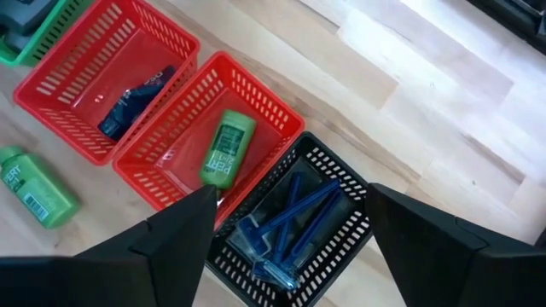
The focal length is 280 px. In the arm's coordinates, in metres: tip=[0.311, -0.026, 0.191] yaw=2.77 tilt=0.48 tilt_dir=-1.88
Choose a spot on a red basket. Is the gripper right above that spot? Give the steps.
Red basket: at (124, 42)
Where the gripper would land: (287, 191)
Error right in the image ≈ -0.188 m
Error up in the image ≈ 0.171 m
Image right, in the arm's axes = (cos(yaw), sin(yaw)) = (cos(2.77), sin(2.77)) = (-0.932, 0.363)
Image up, in the arm's axes = (-sin(yaw), cos(yaw)) = (-0.363, -0.932)
Move = error right × image right + error up × image up = -0.188 × (-0.932, 0.363) + 0.171 × (-0.363, -0.932) = (0.113, -0.228) m
New position = tip + move = (0.311, -0.026) + (0.113, -0.228) = (0.424, -0.254) m
Distance to move = √(0.113² + (-0.228)²) = 0.254 m
Lined up (within 0.02 m)? 0.254 ≥ 0.02, so no
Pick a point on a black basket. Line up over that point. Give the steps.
Black basket: at (330, 259)
Where the gripper would land: (287, 191)
Error right in the image ≈ 0.042 m
Error up in the image ≈ -0.065 m
Image right, in the arm's axes = (cos(yaw), sin(yaw)) = (cos(2.77), sin(2.77)) = (-0.932, 0.363)
Image up, in the arm's axes = (-sin(yaw), cos(yaw)) = (-0.363, -0.932)
Move = error right × image right + error up × image up = 0.042 × (-0.932, 0.363) + (-0.065) × (-0.363, -0.932) = (-0.016, 0.076) m
New position = tip + move = (0.311, -0.026) + (-0.016, 0.076) = (0.295, 0.050) m
Distance to move = √((-0.016)² + 0.076²) = 0.078 m
Lined up before the move (within 0.02 m)? 0.078 ≥ 0.02, so no
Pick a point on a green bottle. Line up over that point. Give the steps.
Green bottle: at (48, 199)
Where the gripper would land: (287, 191)
Error right in the image ≈ -0.244 m
Error up in the image ≈ -0.008 m
Image right, in the arm's axes = (cos(yaw), sin(yaw)) = (cos(2.77), sin(2.77)) = (-0.932, 0.363)
Image up, in the arm's axes = (-sin(yaw), cos(yaw)) = (-0.363, -0.932)
Move = error right × image right + error up × image up = -0.244 × (-0.932, 0.363) + (-0.008) × (-0.363, -0.932) = (0.230, -0.081) m
New position = tip + move = (0.311, -0.026) + (0.230, -0.081) = (0.541, -0.107) m
Distance to move = √(0.230² + (-0.081)²) = 0.244 m
Lined up before the move (within 0.02 m)? 0.244 ≥ 0.02, so no
